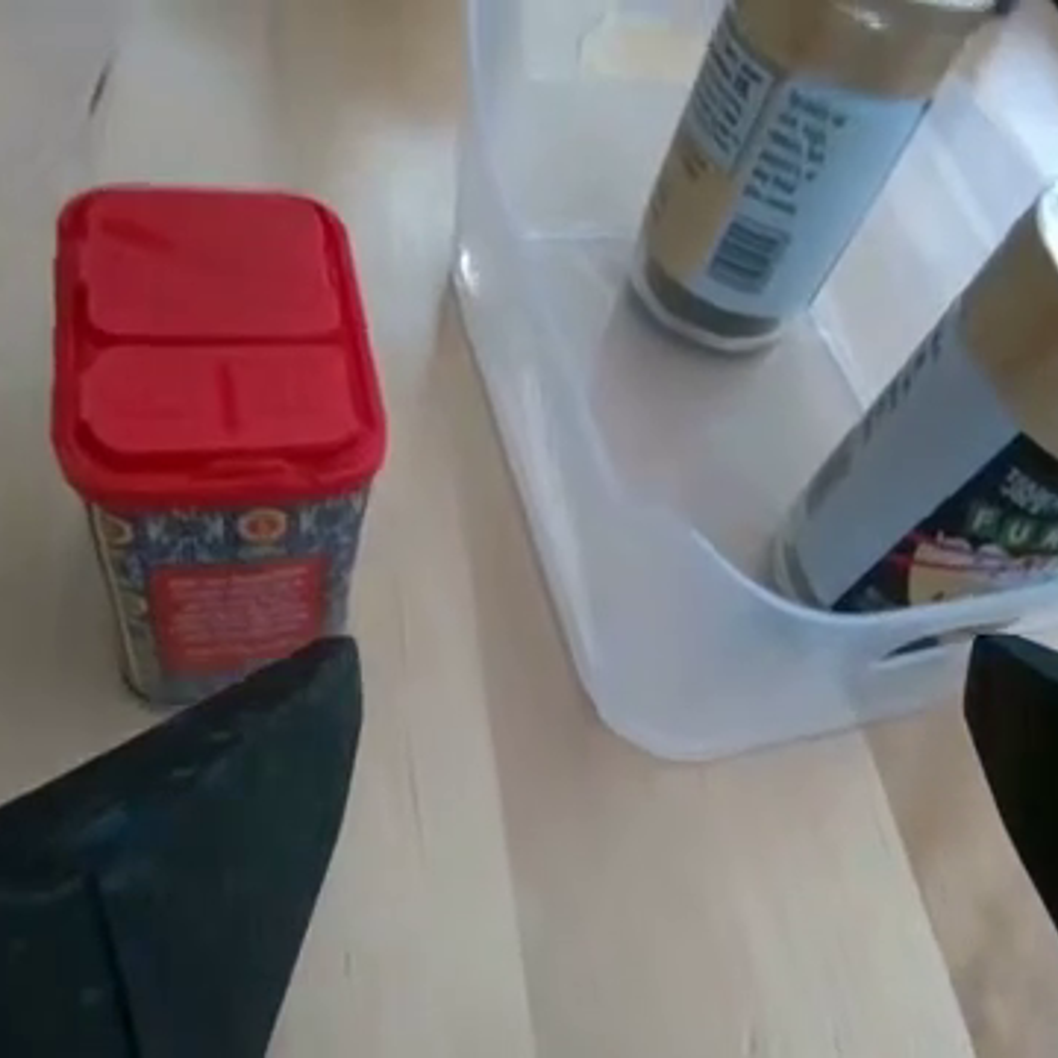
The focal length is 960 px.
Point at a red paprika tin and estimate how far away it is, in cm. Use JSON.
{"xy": [216, 407], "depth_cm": 14.1}
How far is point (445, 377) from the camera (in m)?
0.27
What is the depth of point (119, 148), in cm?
28.8
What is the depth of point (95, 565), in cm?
21.1
